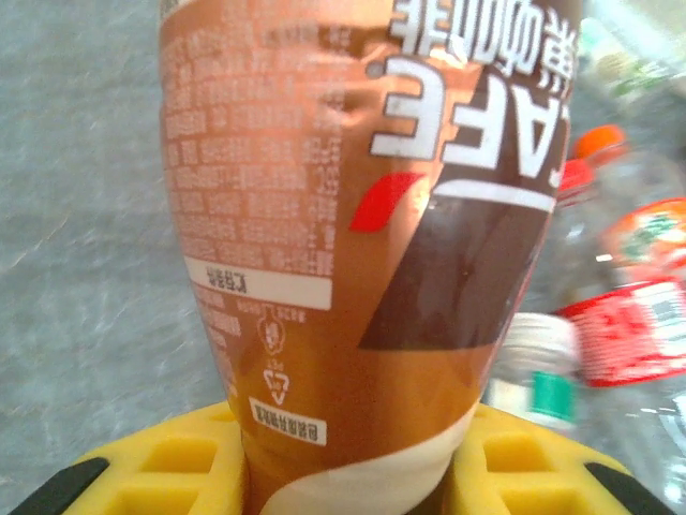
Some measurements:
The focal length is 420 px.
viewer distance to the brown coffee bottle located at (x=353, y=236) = 0.05 metres.
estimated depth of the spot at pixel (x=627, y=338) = 0.21 metres.
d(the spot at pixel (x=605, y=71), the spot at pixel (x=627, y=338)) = 0.23 metres.
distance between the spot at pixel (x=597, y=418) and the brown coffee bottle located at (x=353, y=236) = 0.26 metres.
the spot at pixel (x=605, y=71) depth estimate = 0.32 metres.
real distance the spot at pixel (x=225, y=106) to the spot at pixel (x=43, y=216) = 0.20 metres.
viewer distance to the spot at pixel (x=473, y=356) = 0.06 metres.
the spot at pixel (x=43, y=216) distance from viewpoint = 0.20 metres.
